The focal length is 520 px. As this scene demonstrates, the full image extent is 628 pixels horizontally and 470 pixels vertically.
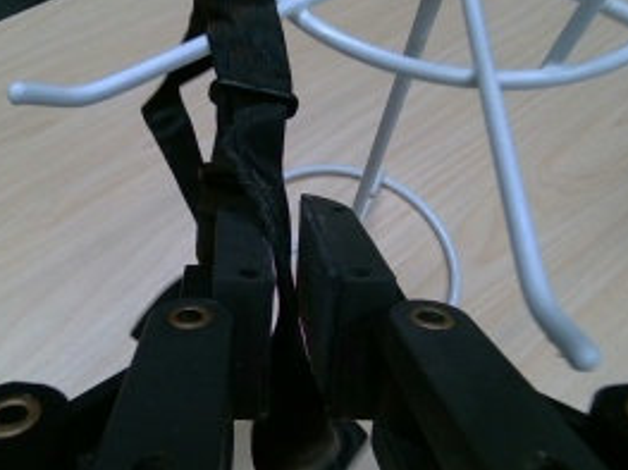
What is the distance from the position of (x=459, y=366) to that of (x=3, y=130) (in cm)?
35.0

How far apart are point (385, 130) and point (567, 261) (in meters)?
0.192

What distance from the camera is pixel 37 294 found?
0.274 m

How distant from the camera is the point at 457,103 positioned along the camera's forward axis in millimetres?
376

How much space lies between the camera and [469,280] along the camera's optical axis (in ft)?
1.023

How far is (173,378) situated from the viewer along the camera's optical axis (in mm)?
60

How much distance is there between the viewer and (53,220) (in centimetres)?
29.6

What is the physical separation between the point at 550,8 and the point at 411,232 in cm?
24.5

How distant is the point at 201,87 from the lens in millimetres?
356

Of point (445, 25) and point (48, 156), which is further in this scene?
point (445, 25)

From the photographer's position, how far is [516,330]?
30.1cm

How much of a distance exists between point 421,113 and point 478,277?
0.123 metres

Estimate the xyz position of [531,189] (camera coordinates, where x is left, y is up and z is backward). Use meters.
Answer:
(-0.136, 0.029, -0.348)

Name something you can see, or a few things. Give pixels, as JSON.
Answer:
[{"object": "rack hook", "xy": [101, 89]}, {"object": "black fabric strap", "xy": [251, 134]}]

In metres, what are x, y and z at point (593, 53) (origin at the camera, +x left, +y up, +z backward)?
(-0.206, 0.135, -0.416)

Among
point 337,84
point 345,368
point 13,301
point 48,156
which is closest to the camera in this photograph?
point 345,368

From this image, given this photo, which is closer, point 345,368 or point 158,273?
point 345,368

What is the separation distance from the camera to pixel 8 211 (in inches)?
11.61
